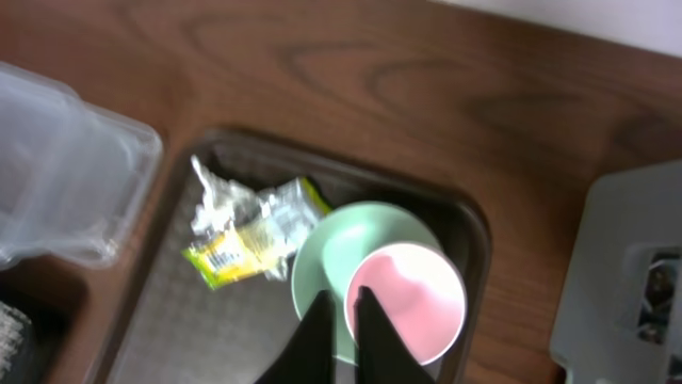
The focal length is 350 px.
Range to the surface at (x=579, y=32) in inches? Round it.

Somewhere near 13 inches.

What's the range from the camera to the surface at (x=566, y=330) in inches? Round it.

I'd say 11 inches.

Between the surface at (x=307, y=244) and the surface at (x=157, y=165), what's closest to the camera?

I'd say the surface at (x=307, y=244).

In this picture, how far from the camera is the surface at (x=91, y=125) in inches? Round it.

Somewhere near 13 inches.

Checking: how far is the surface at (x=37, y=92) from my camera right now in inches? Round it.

14 inches.

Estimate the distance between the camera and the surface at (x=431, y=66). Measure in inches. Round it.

About 14 inches from the camera.

